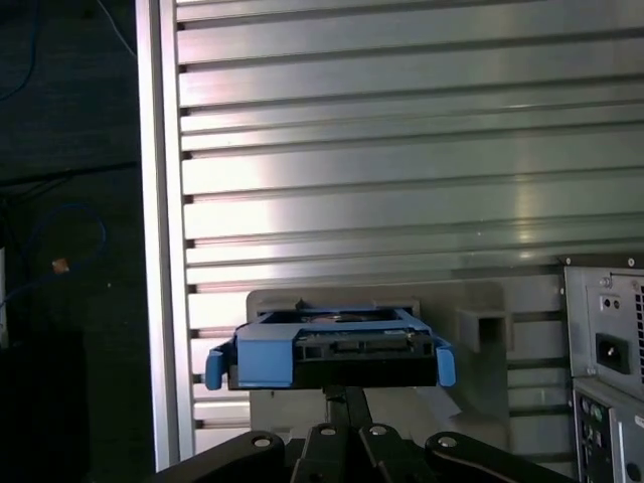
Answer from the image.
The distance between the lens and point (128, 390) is 1165mm.
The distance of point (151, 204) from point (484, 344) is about 313mm.
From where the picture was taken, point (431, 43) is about 346mm away.
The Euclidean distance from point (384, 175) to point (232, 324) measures 185mm.
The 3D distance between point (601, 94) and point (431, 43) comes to 152mm.
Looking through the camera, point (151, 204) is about 354mm away.
